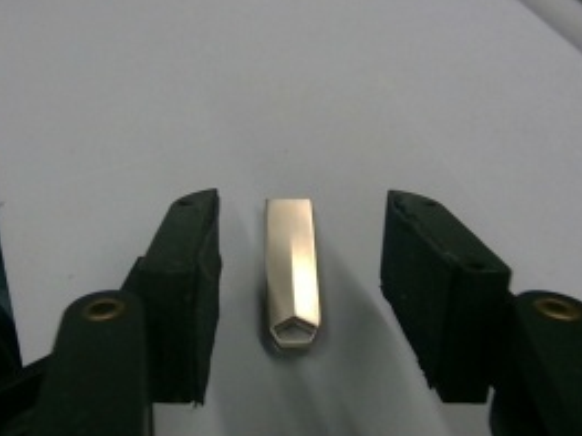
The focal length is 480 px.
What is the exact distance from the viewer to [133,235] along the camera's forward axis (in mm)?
122

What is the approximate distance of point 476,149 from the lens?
0.144 metres

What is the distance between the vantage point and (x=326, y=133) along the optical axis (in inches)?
5.64

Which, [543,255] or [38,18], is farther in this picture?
[38,18]

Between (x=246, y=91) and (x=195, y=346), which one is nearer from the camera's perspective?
(x=195, y=346)

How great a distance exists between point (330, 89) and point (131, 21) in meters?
0.076

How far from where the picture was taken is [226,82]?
15.2 cm

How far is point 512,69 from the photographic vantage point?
16.3cm

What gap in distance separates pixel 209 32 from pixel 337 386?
0.123m

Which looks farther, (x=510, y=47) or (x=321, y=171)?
(x=510, y=47)

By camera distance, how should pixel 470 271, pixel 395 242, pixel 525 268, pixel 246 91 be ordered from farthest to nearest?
pixel 246 91 > pixel 525 268 > pixel 395 242 > pixel 470 271

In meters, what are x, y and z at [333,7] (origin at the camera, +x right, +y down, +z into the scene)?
(0.015, -0.077, 0.175)

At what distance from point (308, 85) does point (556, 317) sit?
10.8cm

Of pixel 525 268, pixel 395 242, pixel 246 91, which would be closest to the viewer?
pixel 395 242

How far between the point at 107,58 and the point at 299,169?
0.077 m

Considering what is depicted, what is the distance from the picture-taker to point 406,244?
8.5 cm

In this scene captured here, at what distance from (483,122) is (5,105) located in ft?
0.483

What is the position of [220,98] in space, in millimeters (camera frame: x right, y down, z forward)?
(-22, -37, 148)

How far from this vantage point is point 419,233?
0.080m

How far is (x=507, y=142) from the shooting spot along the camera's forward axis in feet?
0.479

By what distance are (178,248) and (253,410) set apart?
46 mm

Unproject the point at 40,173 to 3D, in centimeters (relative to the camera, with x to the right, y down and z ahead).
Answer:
(-7.0, -1.2, 13.0)

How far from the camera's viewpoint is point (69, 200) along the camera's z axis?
0.126m
